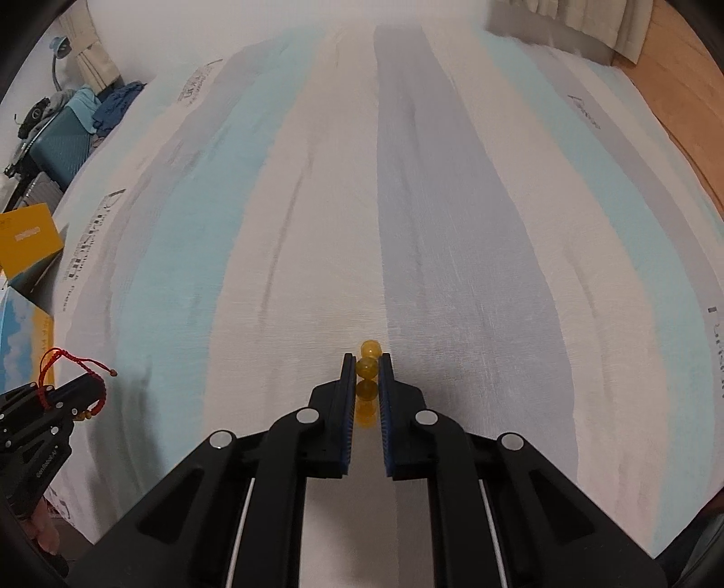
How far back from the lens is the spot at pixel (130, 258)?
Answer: 260 millimeters.
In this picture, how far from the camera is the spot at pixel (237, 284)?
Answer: 229 millimeters.
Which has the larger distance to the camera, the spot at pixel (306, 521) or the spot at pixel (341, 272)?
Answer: The spot at pixel (341, 272).
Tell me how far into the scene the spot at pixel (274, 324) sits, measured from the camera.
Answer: 210 millimeters.
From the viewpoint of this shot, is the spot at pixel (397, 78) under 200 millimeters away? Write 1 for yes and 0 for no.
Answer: 0
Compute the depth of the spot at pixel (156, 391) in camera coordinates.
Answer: 185 millimeters.
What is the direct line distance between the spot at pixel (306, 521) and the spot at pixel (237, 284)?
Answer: 202 millimeters.
